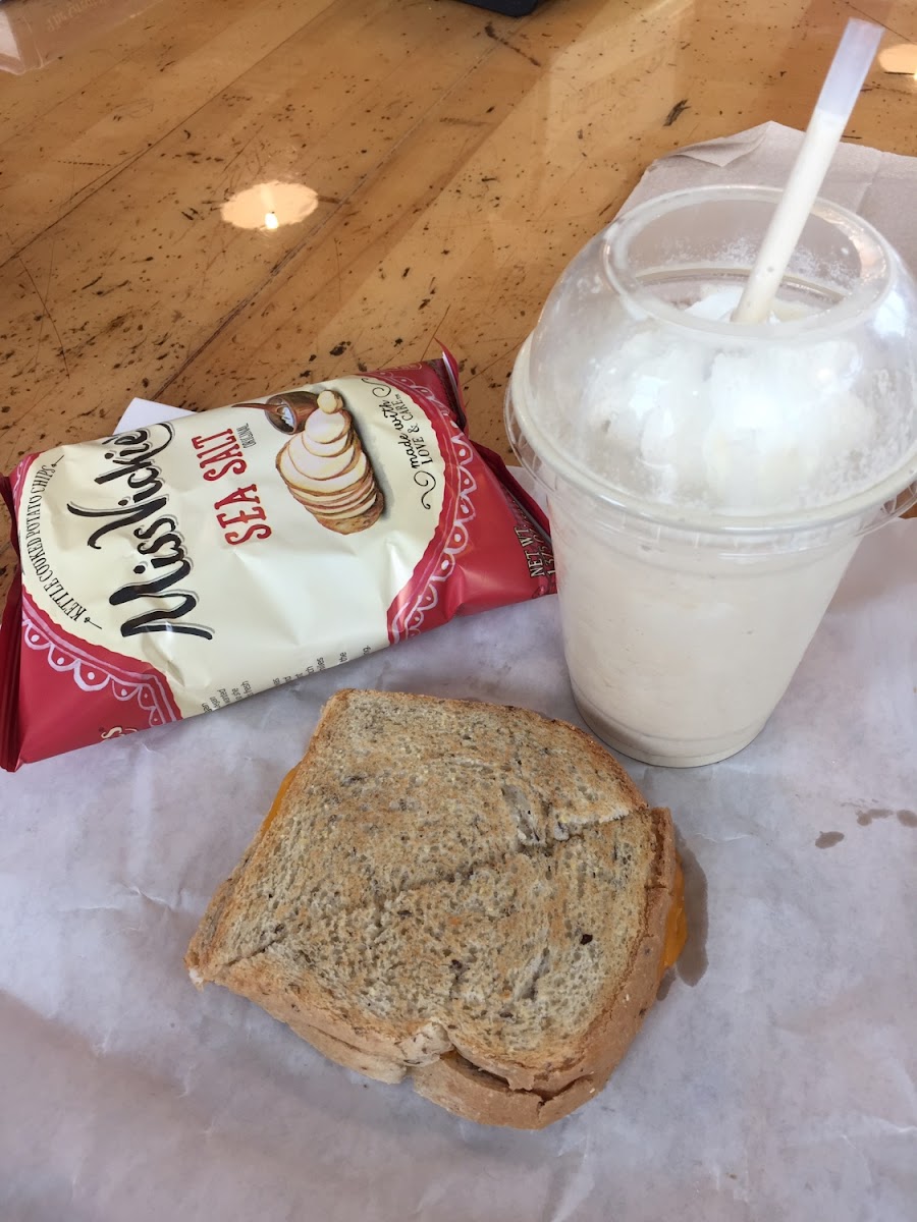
So which is further, the toasted bread slice at pixel [453, 903] or the spot at pixel [155, 729]? Tell me briefly.

The spot at pixel [155, 729] is the farther one.

In terms of depth, which comes first from the camera: the white straw or the melted cheese at pixel [675, 923]? Tell me briefly.

The white straw, by the look of it.

dist the toasted bread slice at pixel [453, 903] to the white straw at pixel [808, 167]? Tell me briefly.

About 7.8 inches apart.

Does the spot at pixel [120, 642] lie farther from the camera than the spot at pixel [842, 241]?

yes

Say how far the spot at pixel [734, 906] is from the melted cheese at pixel [675, 923]. Tell me briefly.

About 0.7 inches, straight-line.

How far into the scene is the spot at pixel [734, 906], counting from the camera? Tell me briefly.

Somewhere near 14.3 inches.

